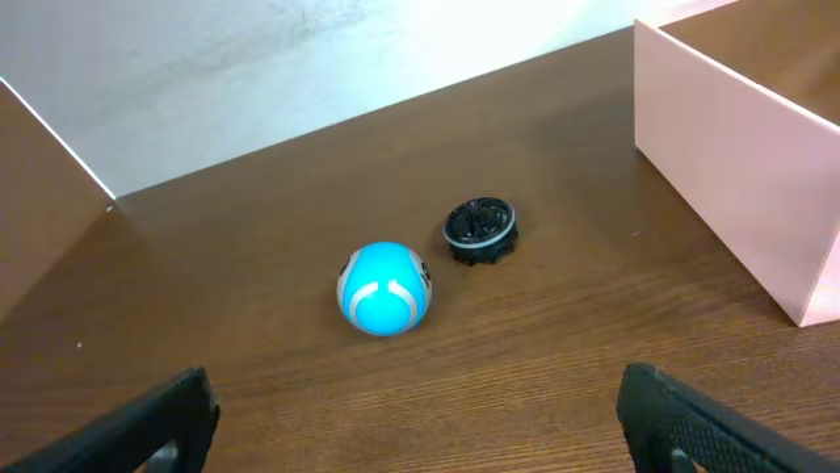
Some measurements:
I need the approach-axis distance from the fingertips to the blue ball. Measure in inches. Along the tool axis, the blue ball sits beyond the tool tip by 5.5in.
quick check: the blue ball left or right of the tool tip Relative to my fingers, the blue ball is on my left.
